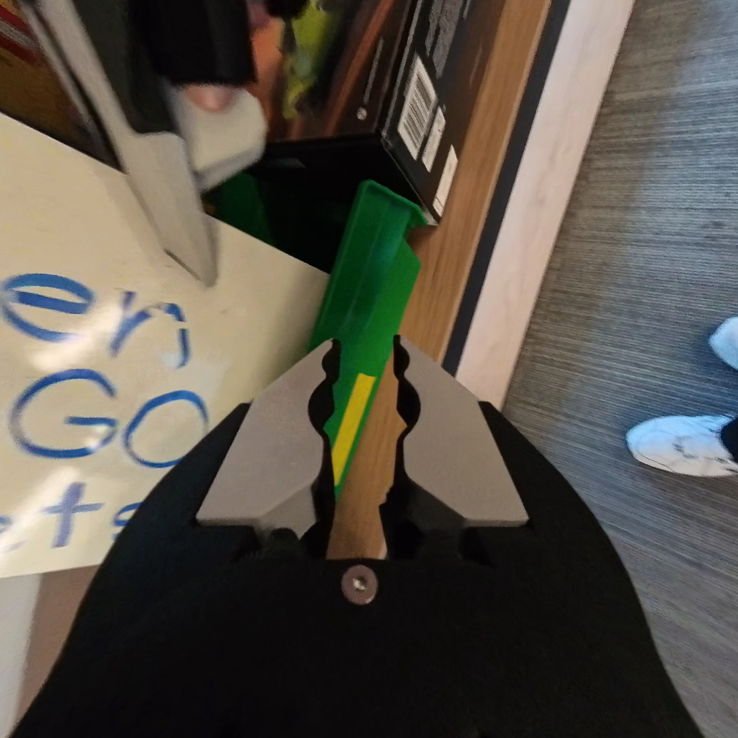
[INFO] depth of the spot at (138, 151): 10 cm
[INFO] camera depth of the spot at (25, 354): 11 cm
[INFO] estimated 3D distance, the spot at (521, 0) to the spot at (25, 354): 33 cm
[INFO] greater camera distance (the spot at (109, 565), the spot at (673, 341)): the spot at (673, 341)
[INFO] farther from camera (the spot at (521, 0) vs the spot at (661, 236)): the spot at (661, 236)
